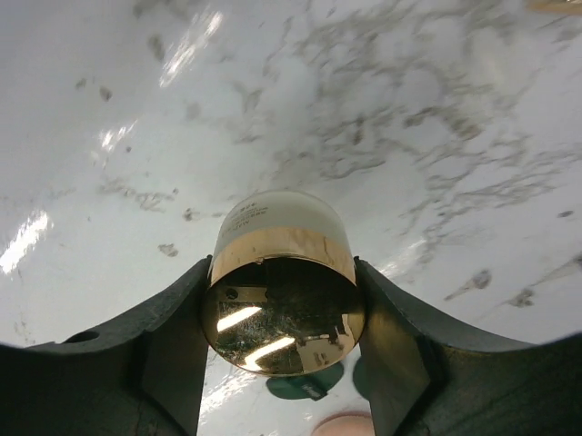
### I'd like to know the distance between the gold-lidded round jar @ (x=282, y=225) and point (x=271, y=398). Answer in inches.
Roughly 7.0in.

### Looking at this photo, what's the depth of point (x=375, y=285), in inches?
Roughly 4.4in.

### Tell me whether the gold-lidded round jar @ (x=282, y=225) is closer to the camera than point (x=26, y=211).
Yes.

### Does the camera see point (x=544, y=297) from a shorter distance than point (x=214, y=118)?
No.

